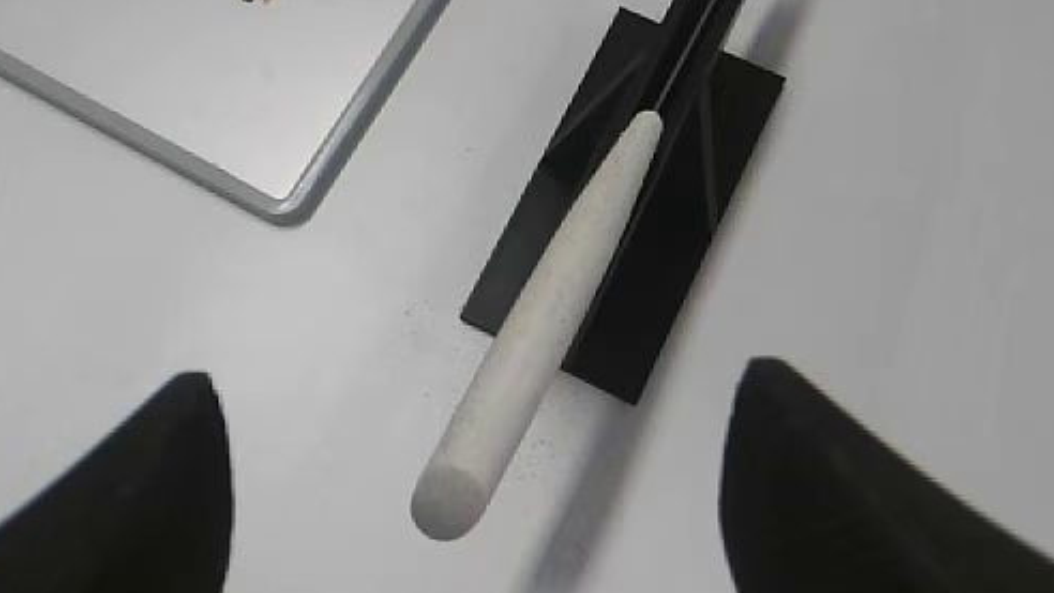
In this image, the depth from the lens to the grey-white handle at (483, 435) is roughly 26.2 centimetres.
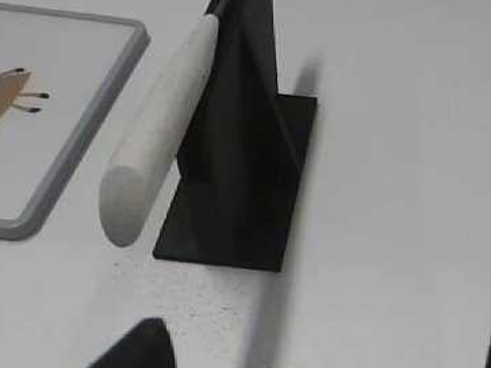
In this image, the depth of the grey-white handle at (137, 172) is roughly 24.9 centimetres.
